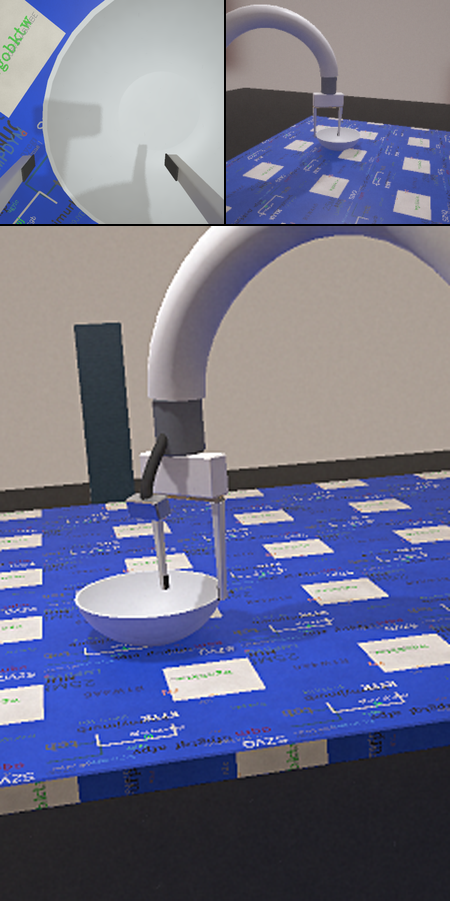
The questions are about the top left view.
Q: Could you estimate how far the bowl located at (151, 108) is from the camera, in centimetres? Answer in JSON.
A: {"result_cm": 16}
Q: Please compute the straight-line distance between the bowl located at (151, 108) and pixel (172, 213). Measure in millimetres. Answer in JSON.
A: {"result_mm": 90}
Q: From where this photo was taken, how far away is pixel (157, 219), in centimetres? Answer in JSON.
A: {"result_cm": 14}
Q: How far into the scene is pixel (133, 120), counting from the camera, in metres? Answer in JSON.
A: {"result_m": 0.16}
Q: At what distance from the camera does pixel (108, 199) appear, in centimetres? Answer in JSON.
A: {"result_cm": 14}
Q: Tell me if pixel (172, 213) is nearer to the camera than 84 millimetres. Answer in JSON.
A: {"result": false}
